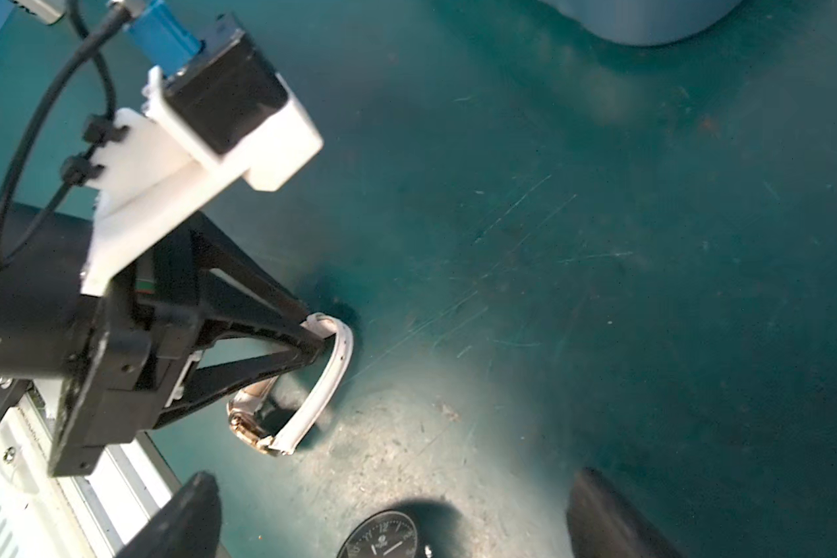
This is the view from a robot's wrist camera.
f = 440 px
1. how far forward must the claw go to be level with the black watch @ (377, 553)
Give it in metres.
0.047 m
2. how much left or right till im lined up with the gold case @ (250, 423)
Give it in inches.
2.8 in to the left
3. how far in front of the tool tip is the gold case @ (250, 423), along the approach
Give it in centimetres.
10.5 cm
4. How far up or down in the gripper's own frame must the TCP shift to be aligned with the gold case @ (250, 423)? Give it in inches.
3.3 in down
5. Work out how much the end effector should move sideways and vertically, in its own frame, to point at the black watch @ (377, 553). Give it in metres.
0.007 m to the left / 0.090 m down
